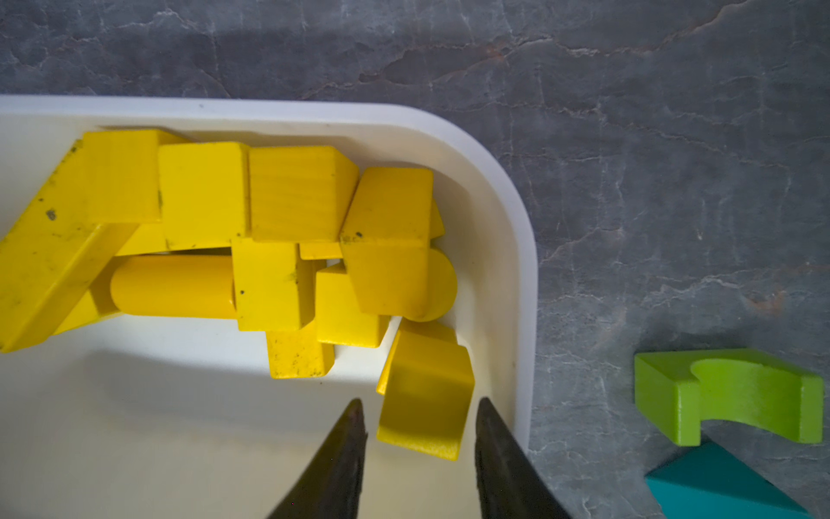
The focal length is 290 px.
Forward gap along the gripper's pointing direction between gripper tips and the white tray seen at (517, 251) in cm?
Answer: around 1.7 cm
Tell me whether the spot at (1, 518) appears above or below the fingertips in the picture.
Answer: below
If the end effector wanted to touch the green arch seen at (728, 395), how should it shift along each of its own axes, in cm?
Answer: right: 14.9 cm, down: 3.2 cm and forward: 3.5 cm
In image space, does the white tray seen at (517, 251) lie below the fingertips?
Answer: no
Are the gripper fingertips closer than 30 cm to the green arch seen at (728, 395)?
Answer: yes
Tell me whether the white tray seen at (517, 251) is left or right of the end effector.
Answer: right
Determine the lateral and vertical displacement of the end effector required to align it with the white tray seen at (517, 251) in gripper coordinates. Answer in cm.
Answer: right: 3.0 cm and up: 4.9 cm
